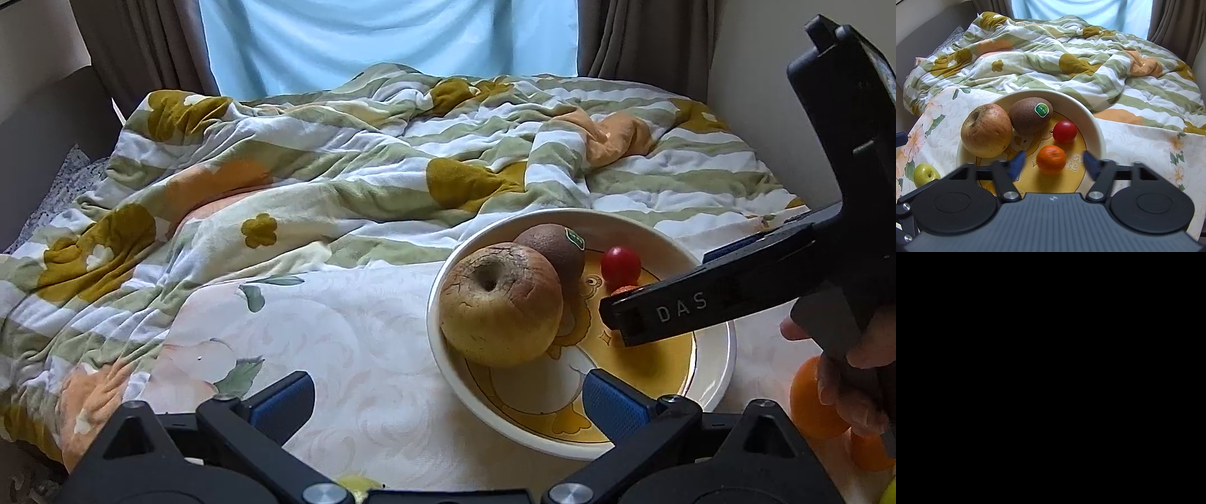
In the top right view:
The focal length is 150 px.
How wide is the small orange mandarin at pixel (1051,158) where the fingers would close on it, in m? A rough figure will do. -> 0.03
the red cherry tomato at pixel (1065,131) how wide
Measure in m. A rough figure will do. -> 0.03
Is it the red cherry tomato at pixel (1065,131) or the small orange mandarin at pixel (1051,158) that's closer to the camera? -> small orange mandarin
how far away is the red cherry tomato at pixel (1065,131) from the small orange mandarin at pixel (1051,158)
Measure in m. A rough figure will do. -> 0.04
